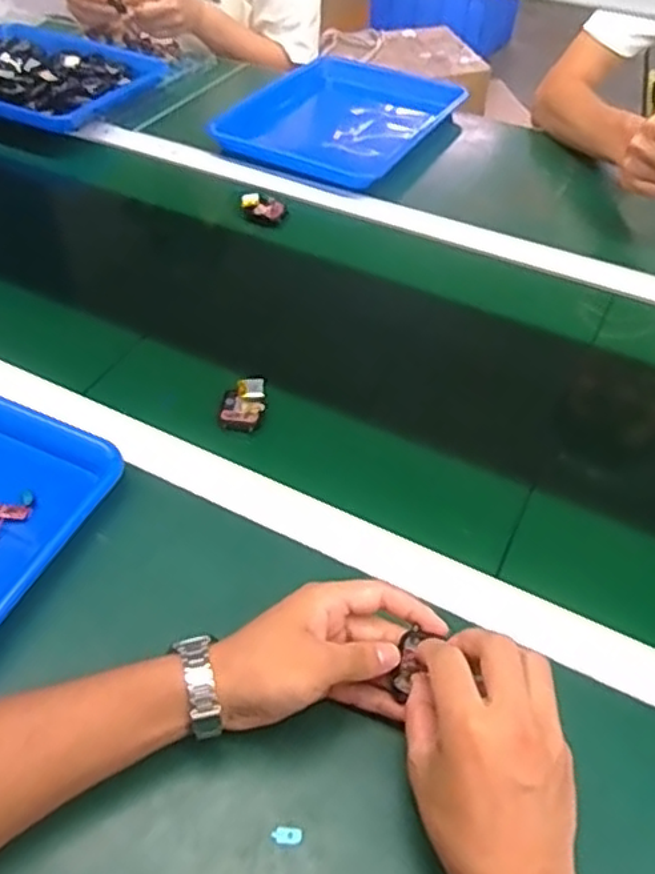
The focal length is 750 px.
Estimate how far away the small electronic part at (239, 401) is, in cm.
64.6
